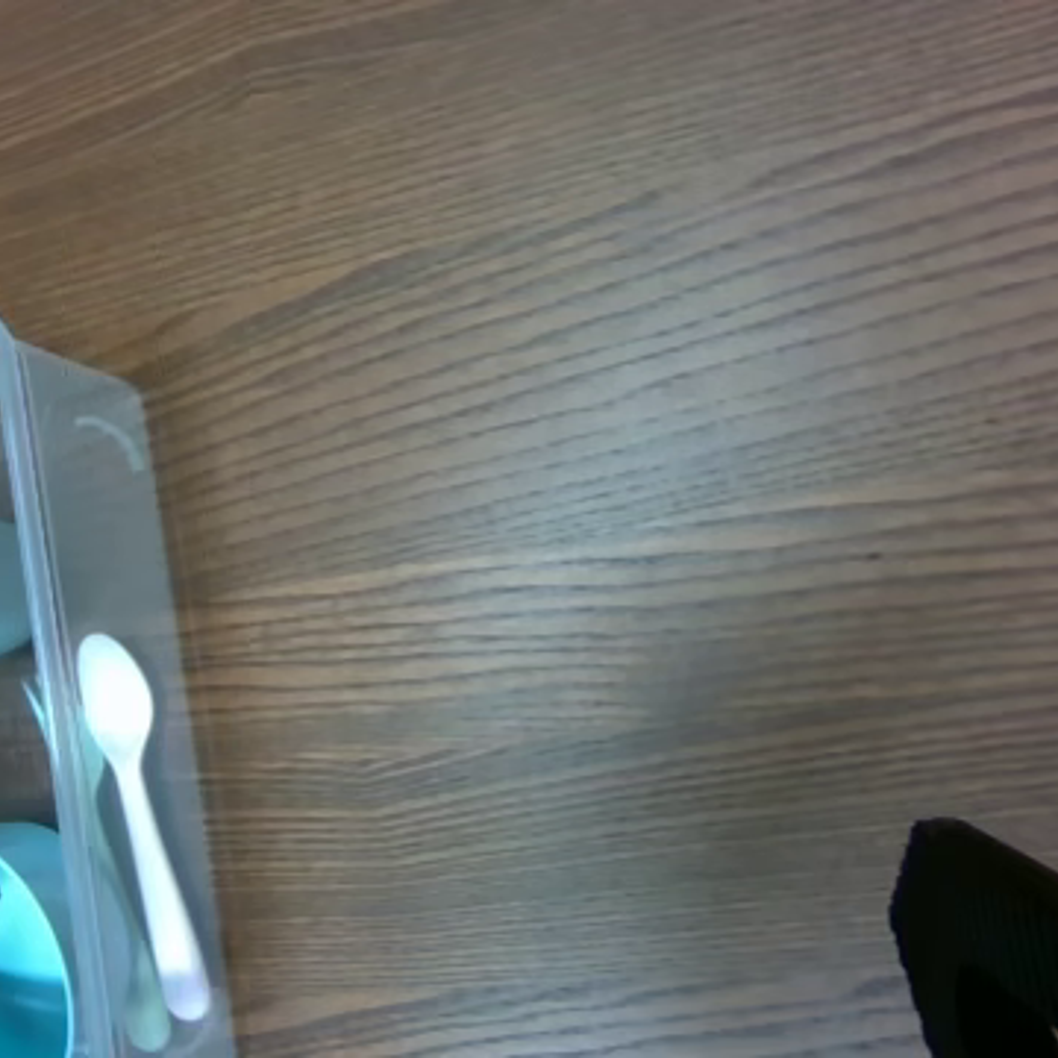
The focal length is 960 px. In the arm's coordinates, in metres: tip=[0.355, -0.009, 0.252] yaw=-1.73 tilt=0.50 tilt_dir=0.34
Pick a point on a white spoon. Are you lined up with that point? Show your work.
White spoon: pixel (116, 689)
Where the gripper would land: (616, 629)
Error right in the picture ≈ -0.198 m
Error up in the picture ≈ -0.031 m
Picture right, in the arm's axes = (cos(yaw), sin(yaw)) = (cos(-1.73), sin(-1.73)) = (-0.159, -0.987)
Picture up, in the arm's axes = (-sin(yaw), cos(yaw)) = (0.987, -0.159)
Move = error right * picture right + error up * picture up = -0.198 * (-0.159, -0.987) + (-0.031) * (0.987, -0.159) = (0.001, 0.200) m
New position = tip + move = (0.355, -0.009) + (0.001, 0.200) = (0.356, 0.191) m
Length of the move = sqrt(0.001^2 + 0.200^2) = 0.200 m
Lined up (within 0.02 m)? 0.200 >= 0.02, so no
